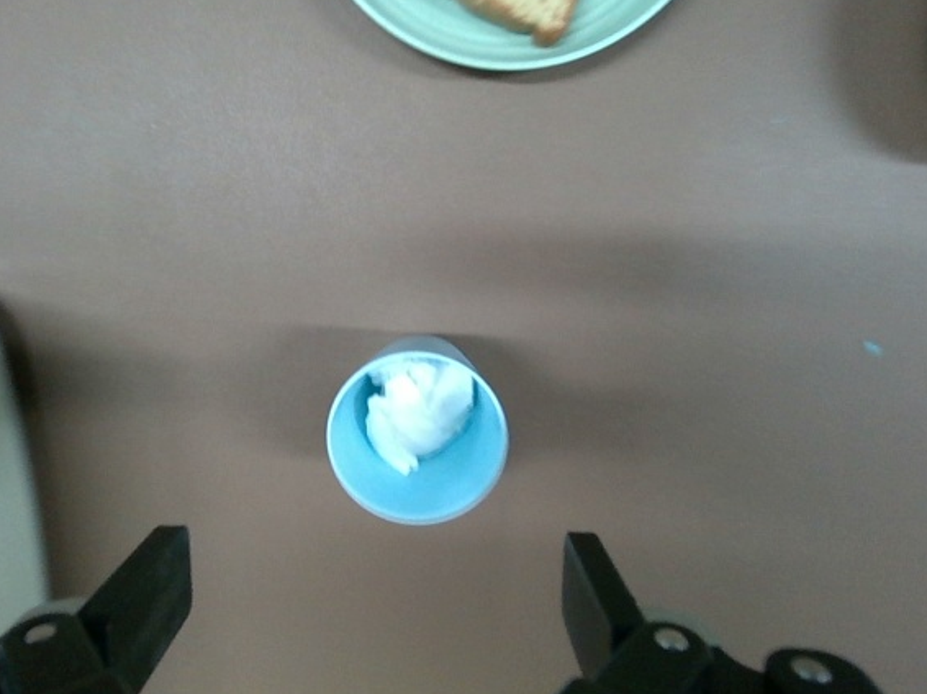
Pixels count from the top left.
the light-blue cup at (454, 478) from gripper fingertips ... 137 mm.
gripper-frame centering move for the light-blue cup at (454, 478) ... Right 27 mm; down 21 mm.
